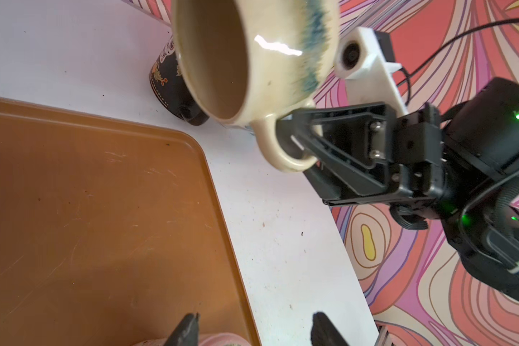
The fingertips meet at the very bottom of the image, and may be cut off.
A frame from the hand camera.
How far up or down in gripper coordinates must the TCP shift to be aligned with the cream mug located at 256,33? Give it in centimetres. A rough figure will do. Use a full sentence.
The gripper's vertical error to the cream mug located at 256,33, expressed in its own frame, is 10 centimetres up.

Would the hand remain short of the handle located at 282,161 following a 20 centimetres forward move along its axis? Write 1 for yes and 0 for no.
0

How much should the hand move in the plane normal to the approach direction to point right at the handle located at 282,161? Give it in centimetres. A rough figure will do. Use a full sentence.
Aligning the claw with the handle located at 282,161 in the gripper's own frame takes 2 centimetres right and 3 centimetres up.

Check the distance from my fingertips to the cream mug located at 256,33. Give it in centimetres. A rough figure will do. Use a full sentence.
Right now, the cream mug located at 256,33 is 12 centimetres from the gripper tips.

